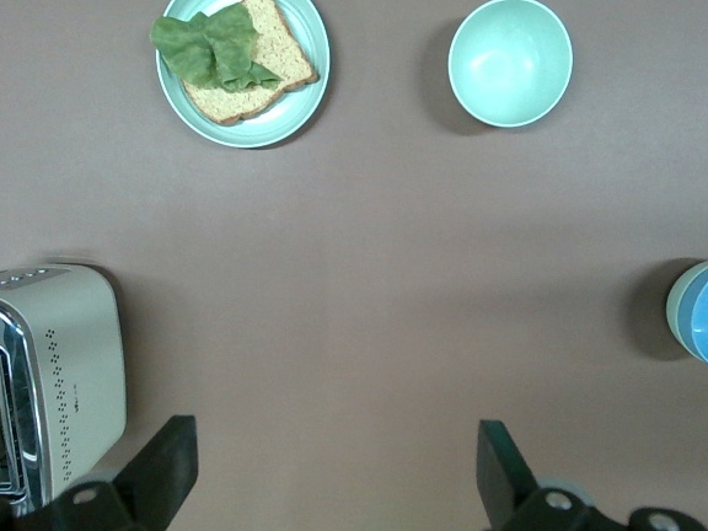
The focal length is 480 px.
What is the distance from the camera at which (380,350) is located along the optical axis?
62.7 centimetres

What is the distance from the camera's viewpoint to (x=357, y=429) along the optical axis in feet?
2.12

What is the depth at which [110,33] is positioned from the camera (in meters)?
0.57

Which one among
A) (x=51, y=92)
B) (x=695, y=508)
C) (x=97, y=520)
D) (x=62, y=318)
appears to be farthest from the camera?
(x=695, y=508)

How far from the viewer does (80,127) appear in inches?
23.22

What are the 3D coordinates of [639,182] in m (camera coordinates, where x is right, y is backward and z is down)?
(0.356, -0.579, -0.103)

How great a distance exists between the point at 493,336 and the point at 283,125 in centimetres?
37.5

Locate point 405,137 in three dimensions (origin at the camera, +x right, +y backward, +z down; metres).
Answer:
(0.063, -0.580, -0.157)

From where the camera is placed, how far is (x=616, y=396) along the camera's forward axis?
0.63 metres

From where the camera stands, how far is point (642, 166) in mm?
576

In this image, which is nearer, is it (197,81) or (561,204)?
(197,81)

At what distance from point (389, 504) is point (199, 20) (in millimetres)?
664

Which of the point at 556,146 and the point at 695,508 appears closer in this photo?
the point at 556,146

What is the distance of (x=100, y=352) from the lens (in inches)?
22.34

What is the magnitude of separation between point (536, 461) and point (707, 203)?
404mm

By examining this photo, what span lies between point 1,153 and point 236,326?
0.36 metres

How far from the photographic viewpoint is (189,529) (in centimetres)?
68.3

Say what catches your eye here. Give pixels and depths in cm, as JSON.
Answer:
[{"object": "round sage-green bowl", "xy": [675, 317], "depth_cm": 55.4}]
